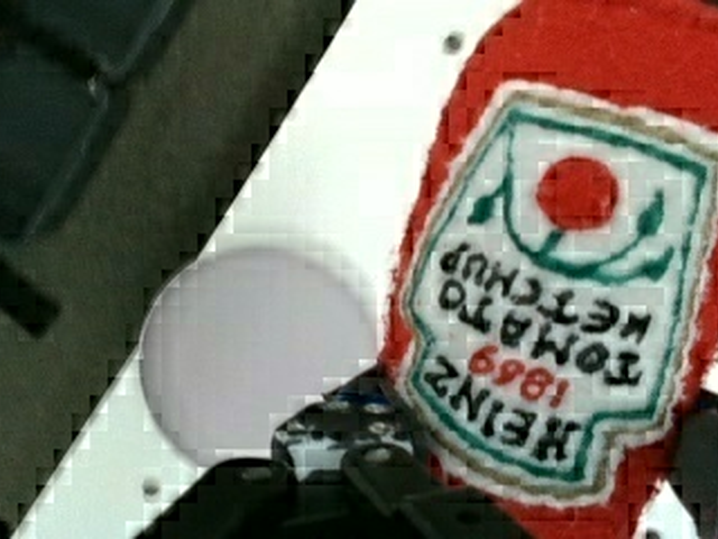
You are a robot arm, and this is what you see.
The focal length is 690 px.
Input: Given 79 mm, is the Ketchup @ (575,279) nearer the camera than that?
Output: No
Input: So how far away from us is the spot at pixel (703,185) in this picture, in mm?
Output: 134 mm
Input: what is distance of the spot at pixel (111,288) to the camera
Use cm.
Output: 140.0 cm
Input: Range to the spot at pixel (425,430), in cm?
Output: 14.9 cm
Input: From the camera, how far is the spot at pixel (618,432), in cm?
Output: 14.2 cm
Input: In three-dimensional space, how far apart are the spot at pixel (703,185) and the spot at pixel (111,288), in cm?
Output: 138.6 cm
